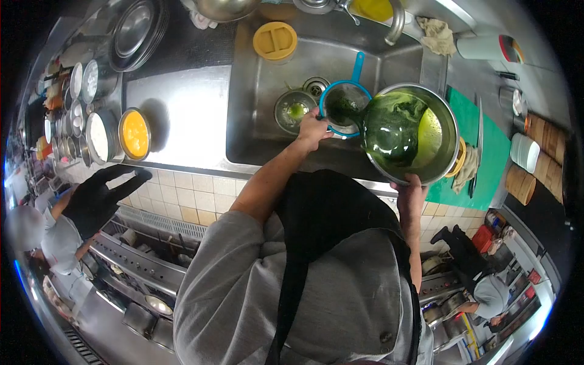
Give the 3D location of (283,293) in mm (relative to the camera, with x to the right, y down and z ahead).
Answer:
(-9, 108, 158)

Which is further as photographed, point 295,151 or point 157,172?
point 157,172

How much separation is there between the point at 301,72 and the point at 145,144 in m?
0.622

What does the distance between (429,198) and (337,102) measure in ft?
1.530

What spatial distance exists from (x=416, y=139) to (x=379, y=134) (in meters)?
0.125

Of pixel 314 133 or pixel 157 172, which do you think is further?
pixel 157 172

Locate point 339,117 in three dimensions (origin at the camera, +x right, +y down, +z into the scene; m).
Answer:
(0.158, -0.218, 0.602)

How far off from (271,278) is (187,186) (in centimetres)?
178.7

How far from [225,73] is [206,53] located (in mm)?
84

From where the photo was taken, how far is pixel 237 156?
52.4 centimetres

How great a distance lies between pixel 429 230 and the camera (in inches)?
79.69

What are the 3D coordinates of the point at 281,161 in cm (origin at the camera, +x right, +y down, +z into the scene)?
(-2.5, -4.2, 39.4)

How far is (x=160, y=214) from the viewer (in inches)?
75.45

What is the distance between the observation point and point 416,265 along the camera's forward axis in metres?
0.345

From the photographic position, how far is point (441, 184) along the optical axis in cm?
49.8

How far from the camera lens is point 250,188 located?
0.342 m

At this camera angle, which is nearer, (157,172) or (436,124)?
(436,124)

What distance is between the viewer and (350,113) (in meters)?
0.594

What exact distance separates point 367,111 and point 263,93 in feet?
1.502

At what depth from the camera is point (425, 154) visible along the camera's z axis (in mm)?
432

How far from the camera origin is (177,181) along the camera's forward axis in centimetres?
164.4
